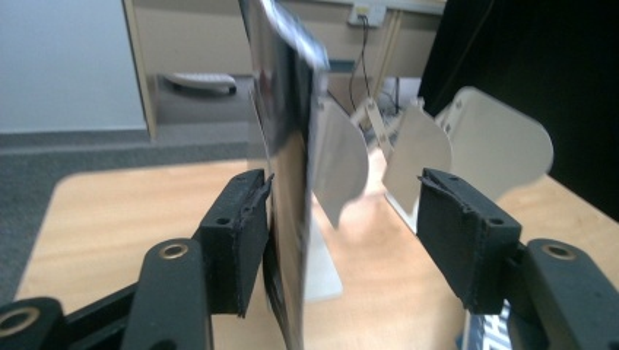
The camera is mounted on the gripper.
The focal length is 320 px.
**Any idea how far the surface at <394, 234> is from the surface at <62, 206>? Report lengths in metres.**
0.413 metres

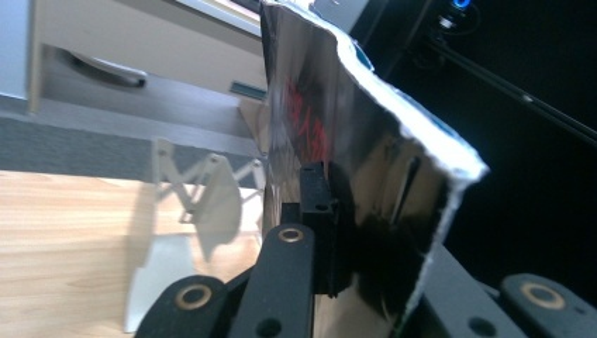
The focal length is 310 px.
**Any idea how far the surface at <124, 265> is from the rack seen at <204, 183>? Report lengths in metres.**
0.144 metres

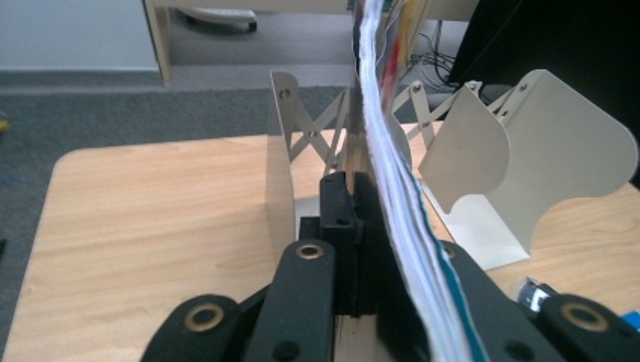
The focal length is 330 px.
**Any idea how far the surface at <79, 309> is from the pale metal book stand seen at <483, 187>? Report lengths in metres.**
0.389 metres

